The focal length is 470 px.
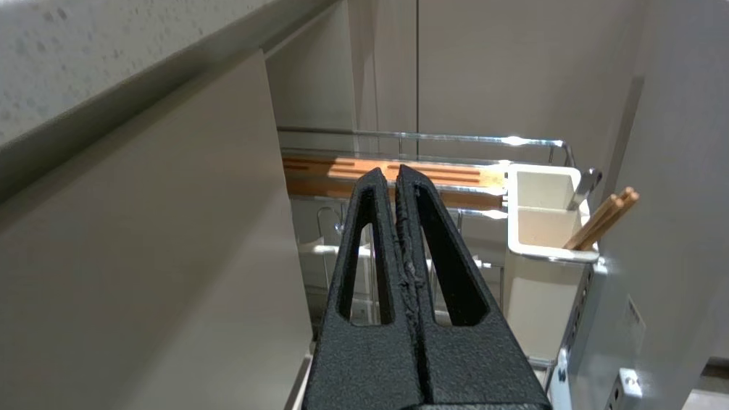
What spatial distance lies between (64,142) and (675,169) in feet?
1.838

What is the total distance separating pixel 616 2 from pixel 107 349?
67.3 centimetres

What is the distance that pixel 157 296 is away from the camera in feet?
0.908

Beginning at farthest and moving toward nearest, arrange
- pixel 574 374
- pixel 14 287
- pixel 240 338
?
pixel 574 374
pixel 240 338
pixel 14 287

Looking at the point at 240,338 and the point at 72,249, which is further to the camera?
the point at 240,338

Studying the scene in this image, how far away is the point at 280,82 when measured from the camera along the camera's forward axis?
28.13 inches

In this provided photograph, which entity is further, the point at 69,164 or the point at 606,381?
the point at 606,381

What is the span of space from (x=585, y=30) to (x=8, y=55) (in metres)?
0.656

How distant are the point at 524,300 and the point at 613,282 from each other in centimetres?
27.8

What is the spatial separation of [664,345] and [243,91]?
1.617ft

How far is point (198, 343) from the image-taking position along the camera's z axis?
32.5cm

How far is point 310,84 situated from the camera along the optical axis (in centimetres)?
70.5

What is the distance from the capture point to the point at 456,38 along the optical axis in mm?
681

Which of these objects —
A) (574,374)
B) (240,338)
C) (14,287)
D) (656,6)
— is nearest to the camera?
(14,287)

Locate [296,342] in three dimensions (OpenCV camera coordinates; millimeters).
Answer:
(-76, 151, 517)

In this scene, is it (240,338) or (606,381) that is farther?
(606,381)

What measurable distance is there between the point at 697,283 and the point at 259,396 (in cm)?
42.0

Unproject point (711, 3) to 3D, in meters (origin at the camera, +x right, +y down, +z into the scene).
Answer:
(0.330, -0.192, 0.456)

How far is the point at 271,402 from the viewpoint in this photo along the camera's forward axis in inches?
18.08

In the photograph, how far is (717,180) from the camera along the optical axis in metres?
0.421

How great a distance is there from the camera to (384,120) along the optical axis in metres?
0.783

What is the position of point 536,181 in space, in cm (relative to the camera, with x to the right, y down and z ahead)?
(20.5, -2.8, 57.4)

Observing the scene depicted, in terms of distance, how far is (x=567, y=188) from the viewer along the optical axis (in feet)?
1.847
